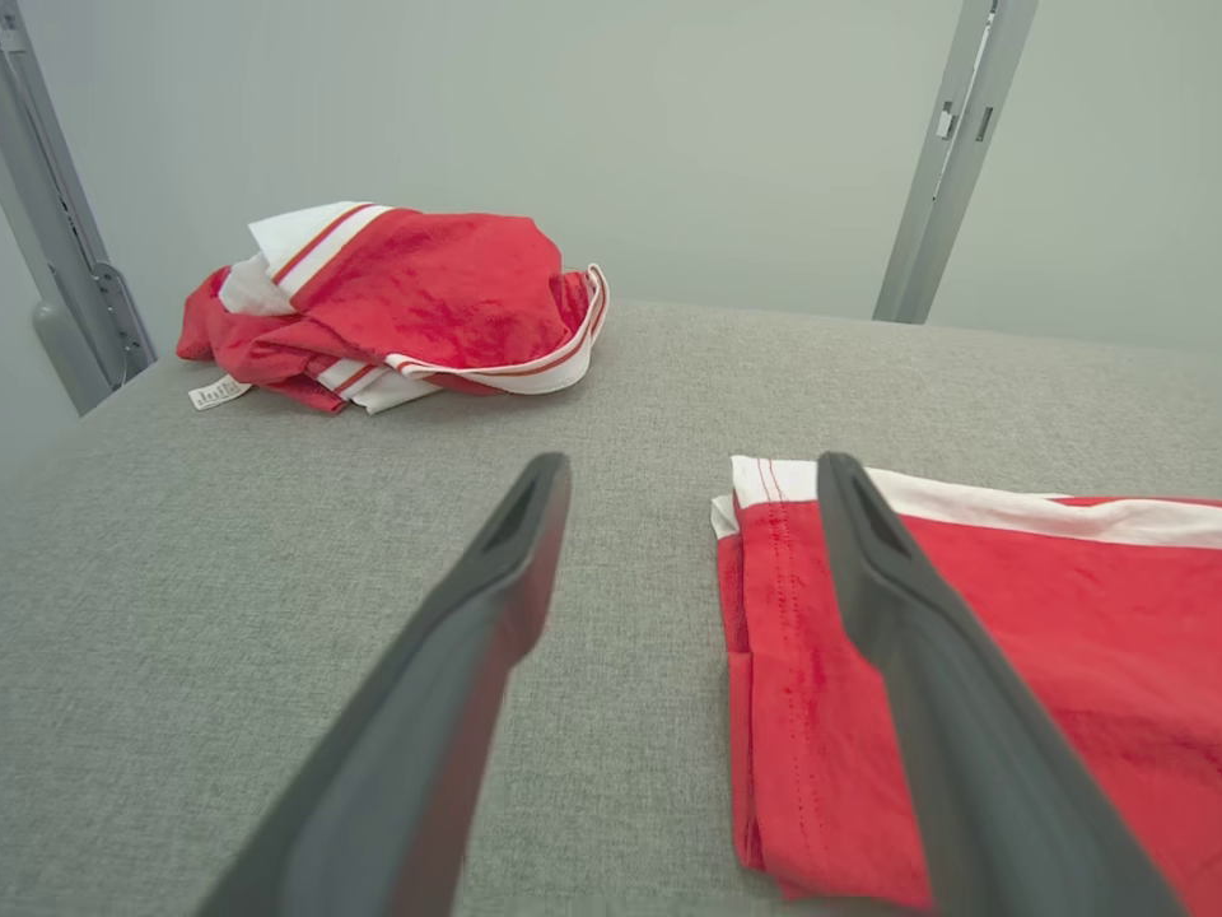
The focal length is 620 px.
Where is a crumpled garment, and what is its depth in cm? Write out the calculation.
Position in the image: (401, 307)
Edge pixels: (384, 408), (403, 207)
Span in pixels = √((403 - 384)² + (408 - 207)²) = 202 px
True span ≈ 10.3 cm
Distance = focal length × true span / span in pixels = 620 × 10.3 / 202 = 31.6 cm
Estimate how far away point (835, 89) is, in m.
0.655
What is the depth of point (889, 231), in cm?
74.3
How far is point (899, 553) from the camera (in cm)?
8.3
